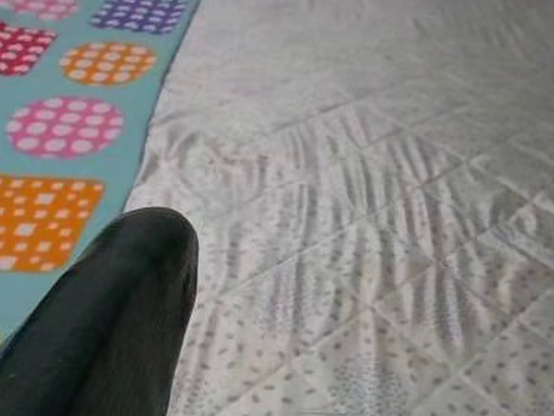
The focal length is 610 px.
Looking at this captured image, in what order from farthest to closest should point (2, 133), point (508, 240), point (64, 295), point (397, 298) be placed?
point (2, 133), point (508, 240), point (397, 298), point (64, 295)

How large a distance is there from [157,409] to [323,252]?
503mm

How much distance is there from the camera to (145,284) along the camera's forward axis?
0.080 meters

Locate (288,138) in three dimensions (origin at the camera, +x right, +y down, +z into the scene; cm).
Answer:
(1.6, -8.4, 74.4)

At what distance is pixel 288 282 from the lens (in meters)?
0.555

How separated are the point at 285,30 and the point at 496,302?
24.08 inches

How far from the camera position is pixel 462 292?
55.6 centimetres

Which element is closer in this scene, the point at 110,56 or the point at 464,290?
the point at 464,290

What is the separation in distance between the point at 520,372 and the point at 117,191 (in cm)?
42.7

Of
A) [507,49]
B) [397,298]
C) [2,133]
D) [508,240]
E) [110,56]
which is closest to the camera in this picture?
[397,298]

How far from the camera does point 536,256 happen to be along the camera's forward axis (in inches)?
23.72

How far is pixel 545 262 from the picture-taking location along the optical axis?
59.7 cm

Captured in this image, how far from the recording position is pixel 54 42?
2.877ft

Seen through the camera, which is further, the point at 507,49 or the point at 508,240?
the point at 507,49

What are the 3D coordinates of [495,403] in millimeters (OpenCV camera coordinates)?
(174, 156, 463)

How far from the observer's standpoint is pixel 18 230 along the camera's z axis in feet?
1.946

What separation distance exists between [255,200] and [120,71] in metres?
0.316

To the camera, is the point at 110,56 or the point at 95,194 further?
the point at 110,56

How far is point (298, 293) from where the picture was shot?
54.4 centimetres

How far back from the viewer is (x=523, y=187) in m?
0.697

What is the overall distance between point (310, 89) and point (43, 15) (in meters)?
0.414

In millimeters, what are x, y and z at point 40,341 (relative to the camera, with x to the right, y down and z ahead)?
(-25, 14, 68)

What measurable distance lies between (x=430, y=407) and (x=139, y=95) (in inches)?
21.04
